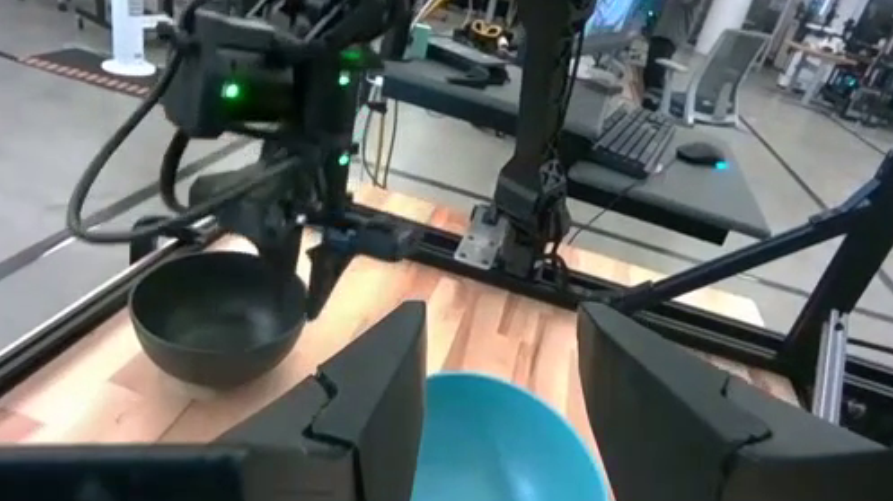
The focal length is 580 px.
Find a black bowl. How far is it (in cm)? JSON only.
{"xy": [216, 302], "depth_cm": 57.0}
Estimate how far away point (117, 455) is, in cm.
3.5
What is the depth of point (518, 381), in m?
0.606
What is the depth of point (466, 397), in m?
0.407
